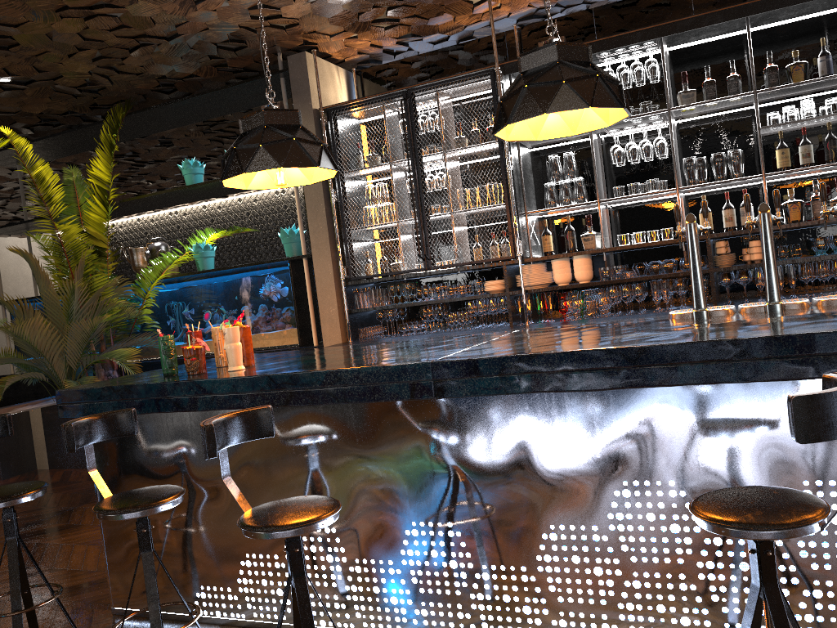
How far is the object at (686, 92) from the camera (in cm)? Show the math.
Edges: (684, 70), (684, 106)
Physical size ≈ 26.2 cm
Size in the image = 106 − 70 = 36 px
Focal length ≈ 720 px
Distance from the camera = focal length × physical size / size in the image = 720 × 26.2 / 36 = 524.0 cm
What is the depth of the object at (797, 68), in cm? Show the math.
Edges: (796, 49), (796, 82)
Physical size ≈ 23.3 cm
Size in the image = 82 − 49 = 33 px
Distance from the camera = focal length × physical size / size in the image = 720 × 23.3 / 33 = 508.4 cm
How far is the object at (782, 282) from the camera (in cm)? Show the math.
Edges: (779, 265), (783, 299)
Physical size ≈ 23.7 cm
Size in the image = √((783 − 779)² + (299 − 265)²) = 34 px
Distance from the camera = focal length × physical size / size in the image = 720 × 23.7 / 34 = 501.9 cm
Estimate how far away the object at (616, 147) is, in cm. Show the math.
Edges: (613, 135), (619, 166)
Physical size ≈ 23.9 cm
Size in the image = √((619 − 613)² + (166 − 135)²) = 32 px
Distance from the camera = focal length × physical size / size in the image = 720 × 23.9 / 32 = 537.8 cm
